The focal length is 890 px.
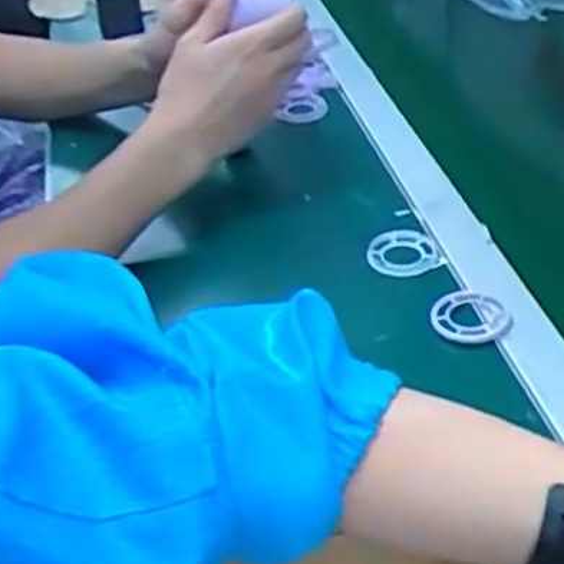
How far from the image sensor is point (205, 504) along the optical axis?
0.296 meters

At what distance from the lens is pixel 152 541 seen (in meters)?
0.295

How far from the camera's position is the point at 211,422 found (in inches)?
12.04

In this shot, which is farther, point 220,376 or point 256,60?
point 256,60

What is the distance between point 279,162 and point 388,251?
0.629 feet

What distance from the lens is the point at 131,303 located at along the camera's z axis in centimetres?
33.3

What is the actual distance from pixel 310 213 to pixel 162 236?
0.121 m

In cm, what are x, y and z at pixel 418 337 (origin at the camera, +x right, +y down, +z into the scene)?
(9.3, 3.8, 60.3)

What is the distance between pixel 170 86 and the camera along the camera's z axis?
0.716 metres

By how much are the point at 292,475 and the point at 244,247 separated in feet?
1.323

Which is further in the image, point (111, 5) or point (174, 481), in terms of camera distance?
point (111, 5)

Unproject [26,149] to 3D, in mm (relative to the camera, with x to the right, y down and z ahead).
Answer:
(-354, -183, 1255)

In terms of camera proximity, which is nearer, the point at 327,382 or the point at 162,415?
the point at 162,415

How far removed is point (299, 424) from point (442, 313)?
11.79 inches

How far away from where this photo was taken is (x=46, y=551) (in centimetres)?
27.1

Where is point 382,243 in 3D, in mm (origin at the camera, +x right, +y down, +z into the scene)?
(77, -30, 678)

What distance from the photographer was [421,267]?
0.656 m

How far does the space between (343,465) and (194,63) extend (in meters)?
0.434

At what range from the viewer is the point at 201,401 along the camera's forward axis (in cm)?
30.8

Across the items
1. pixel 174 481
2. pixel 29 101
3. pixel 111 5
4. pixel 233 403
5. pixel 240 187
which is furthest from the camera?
pixel 111 5

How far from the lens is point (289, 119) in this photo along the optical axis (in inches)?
34.14

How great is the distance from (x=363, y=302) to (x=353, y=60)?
1.493 ft

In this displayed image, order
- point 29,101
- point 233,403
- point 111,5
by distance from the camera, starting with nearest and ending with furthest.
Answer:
point 233,403 < point 29,101 < point 111,5
